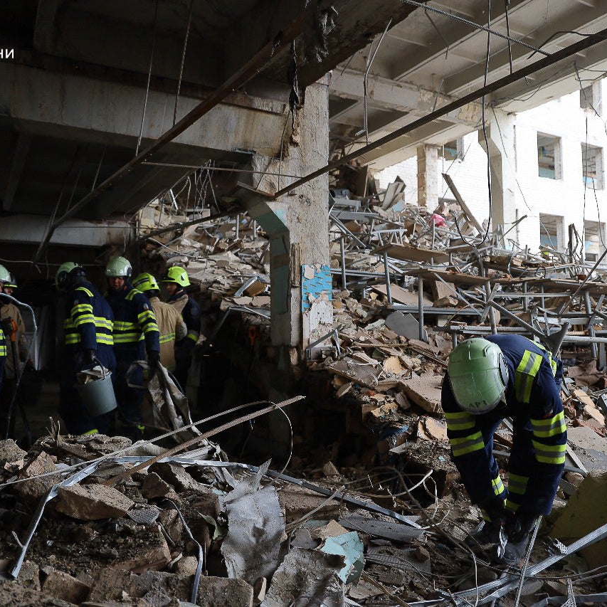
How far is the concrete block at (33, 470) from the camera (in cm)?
307.8
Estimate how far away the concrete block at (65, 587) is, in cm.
251.8
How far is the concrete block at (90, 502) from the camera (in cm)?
294.5
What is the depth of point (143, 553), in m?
2.799
